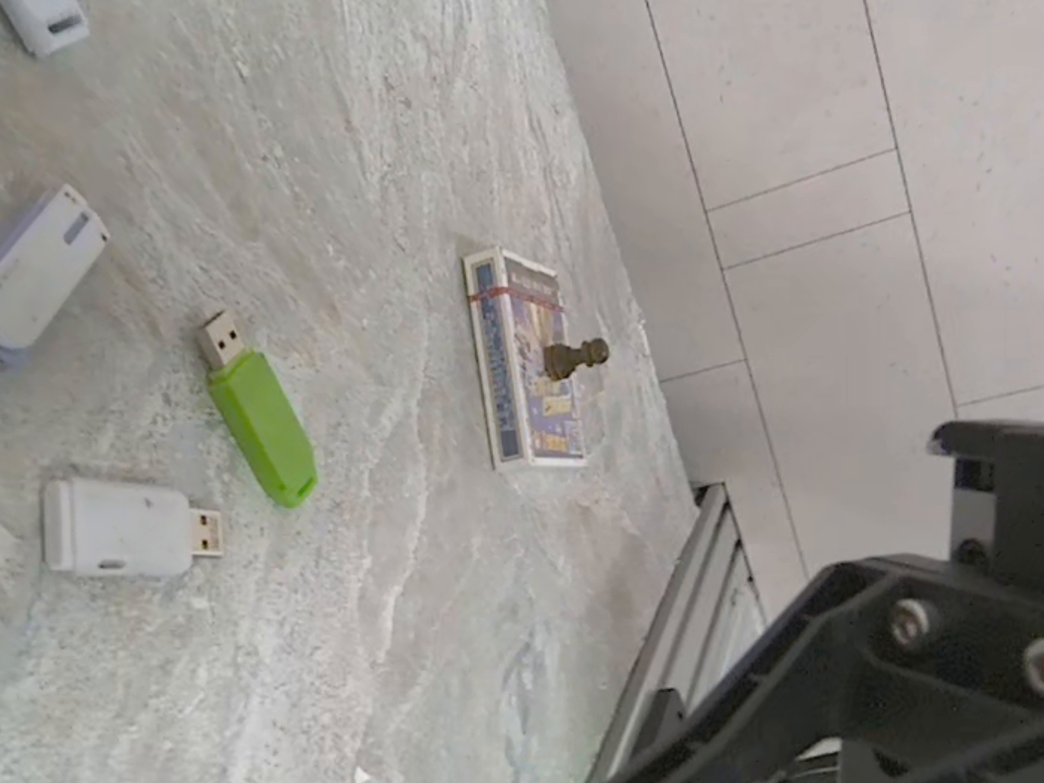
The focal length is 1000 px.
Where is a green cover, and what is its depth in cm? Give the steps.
Position in the image: (245, 390)
Endpoints: (232, 365), (306, 496)
Size in pixels = sqrt((306 - 232)^2 + (496 - 365)^2) = 150 px
True size: about 4.1 cm
Depth = focal length * true size / size in pixels = 1000 * 4.1 / 150 = 27.3 cm
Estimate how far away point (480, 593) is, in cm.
38.3
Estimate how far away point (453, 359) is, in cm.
39.7
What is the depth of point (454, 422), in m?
0.390
